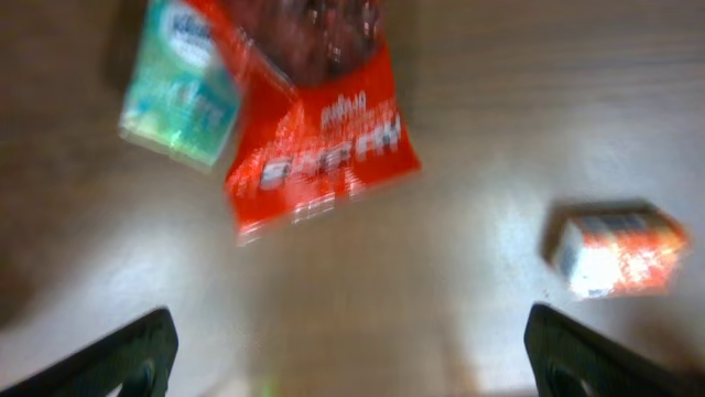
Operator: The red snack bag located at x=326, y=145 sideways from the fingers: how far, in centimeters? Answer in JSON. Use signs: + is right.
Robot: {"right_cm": -1.3}
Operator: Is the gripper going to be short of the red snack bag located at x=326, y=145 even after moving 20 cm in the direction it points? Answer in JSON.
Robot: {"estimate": false}
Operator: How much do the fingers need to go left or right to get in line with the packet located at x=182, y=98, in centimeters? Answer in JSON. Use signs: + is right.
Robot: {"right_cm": -8.6}
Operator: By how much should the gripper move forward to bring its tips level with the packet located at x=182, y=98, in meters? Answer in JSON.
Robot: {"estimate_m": 0.113}
